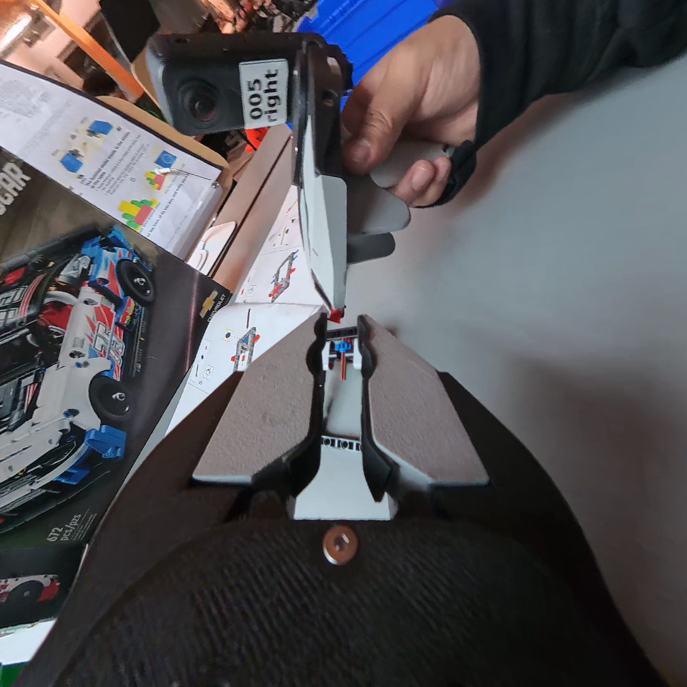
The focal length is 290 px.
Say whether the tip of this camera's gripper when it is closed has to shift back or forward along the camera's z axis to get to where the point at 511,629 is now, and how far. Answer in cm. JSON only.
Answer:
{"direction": "back", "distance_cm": 11.1}

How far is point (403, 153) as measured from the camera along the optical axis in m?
0.185

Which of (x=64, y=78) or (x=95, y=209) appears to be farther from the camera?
(x=64, y=78)

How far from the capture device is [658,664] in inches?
3.86

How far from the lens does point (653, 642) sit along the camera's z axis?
0.101 m

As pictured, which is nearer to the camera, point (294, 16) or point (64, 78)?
point (294, 16)

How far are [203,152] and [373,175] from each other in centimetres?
48.8

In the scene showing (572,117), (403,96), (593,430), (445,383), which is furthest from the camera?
(572,117)

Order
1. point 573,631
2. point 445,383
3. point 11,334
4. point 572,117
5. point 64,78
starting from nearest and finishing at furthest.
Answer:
point 573,631 < point 445,383 < point 572,117 < point 11,334 < point 64,78

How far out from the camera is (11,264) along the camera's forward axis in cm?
28.5

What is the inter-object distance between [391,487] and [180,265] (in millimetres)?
413

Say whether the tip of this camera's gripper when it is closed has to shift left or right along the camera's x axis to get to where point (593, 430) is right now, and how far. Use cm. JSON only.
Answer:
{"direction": "right", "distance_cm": 11.5}

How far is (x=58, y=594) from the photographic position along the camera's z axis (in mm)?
335

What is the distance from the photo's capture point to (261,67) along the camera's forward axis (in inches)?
6.81

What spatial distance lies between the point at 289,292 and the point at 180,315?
6.94 inches

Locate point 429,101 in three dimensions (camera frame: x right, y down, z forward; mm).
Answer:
(49, -140, 166)

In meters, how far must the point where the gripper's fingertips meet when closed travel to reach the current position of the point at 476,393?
0.092

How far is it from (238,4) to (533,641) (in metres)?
5.769

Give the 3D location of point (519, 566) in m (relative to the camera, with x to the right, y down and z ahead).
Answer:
(0.029, 0.037, 0.048)

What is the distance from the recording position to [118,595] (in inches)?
1.84

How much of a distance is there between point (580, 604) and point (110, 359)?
0.449m

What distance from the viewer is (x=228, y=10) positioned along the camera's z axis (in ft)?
12.719

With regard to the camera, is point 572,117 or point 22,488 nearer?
point 572,117

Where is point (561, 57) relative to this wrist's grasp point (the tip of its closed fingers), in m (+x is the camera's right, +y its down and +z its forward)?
(0.130, -0.156, 0.019)

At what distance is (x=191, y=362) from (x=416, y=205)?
0.368 meters

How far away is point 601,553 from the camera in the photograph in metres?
0.116

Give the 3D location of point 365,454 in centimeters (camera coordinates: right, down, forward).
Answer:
(0.6, 2.9, 7.6)
